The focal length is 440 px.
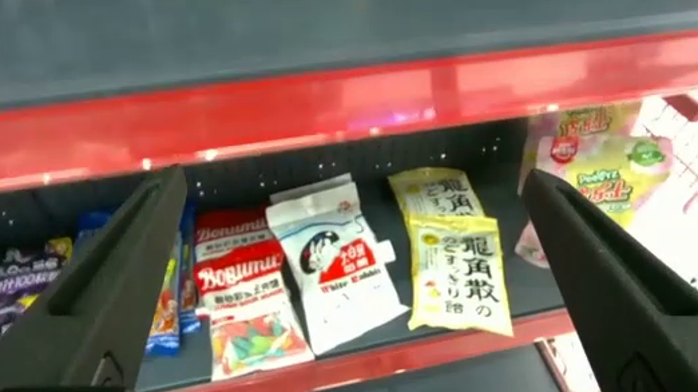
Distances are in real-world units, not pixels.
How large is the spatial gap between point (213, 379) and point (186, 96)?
407 millimetres

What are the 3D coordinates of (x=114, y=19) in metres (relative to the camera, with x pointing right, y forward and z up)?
(-0.158, 0.288, 0.119)

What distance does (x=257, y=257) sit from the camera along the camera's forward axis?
59.2cm

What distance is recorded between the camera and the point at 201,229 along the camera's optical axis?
66.7 cm

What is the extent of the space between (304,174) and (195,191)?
0.17 m

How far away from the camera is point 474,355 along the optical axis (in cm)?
60.5

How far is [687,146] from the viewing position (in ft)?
2.10

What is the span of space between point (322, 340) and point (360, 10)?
0.41 m

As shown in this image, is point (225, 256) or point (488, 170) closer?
point (225, 256)

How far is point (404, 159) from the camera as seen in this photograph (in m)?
0.75

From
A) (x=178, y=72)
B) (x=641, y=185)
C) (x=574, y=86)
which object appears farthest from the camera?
(x=641, y=185)

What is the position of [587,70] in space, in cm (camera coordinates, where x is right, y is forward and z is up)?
(14.8, 28.1, 7.8)

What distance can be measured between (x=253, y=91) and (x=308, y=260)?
0.38 metres

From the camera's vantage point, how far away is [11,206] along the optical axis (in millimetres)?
610

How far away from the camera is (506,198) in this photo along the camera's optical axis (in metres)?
0.75

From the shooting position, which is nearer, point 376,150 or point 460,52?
point 460,52

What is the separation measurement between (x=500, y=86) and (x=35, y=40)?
0.29 m

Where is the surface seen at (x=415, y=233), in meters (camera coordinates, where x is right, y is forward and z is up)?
(0.099, 0.666, -0.057)

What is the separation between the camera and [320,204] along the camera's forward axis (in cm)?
65.1

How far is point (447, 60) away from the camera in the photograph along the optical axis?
260 millimetres

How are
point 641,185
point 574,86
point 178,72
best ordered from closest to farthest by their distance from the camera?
point 178,72 < point 574,86 < point 641,185

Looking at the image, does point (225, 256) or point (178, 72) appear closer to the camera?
point (178, 72)

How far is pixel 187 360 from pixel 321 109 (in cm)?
42.3
